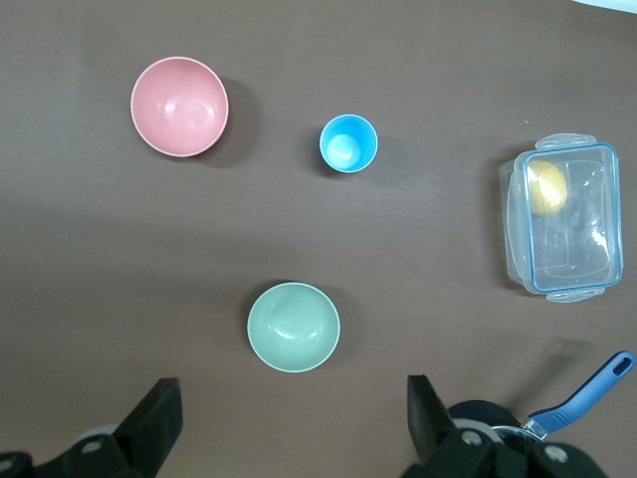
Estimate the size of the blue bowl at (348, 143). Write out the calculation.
Actual size ≈ 8.3 cm
Opposite edges: (319, 143), (377, 143)
Apparent size = 377 − 319 = 58 px
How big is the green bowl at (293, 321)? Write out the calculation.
Actual size ≈ 13.9 cm
Opposite edges: (248, 327), (339, 327)
Apparent size = 339 − 248 = 91 px
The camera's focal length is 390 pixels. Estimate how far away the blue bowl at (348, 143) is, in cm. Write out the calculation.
Distance from the camera = focal length × actual size / apparent size = 390 × 8.3 / 58 = 55.8 cm
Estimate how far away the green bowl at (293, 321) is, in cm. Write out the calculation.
Distance from the camera = focal length × actual size / apparent size = 390 × 13.9 / 91 = 59.6 cm
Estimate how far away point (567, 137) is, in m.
0.570
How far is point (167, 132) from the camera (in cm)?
56.8
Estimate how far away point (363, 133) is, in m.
0.556
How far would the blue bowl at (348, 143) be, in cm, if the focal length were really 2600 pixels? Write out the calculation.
Distance from the camera = focal length × actual size / apparent size = 2600 × 8.3 / 58 = 372.1 cm
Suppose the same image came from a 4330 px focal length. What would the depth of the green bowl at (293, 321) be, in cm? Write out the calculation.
Distance from the camera = focal length × actual size / apparent size = 4330 × 13.9 / 91 = 661.4 cm
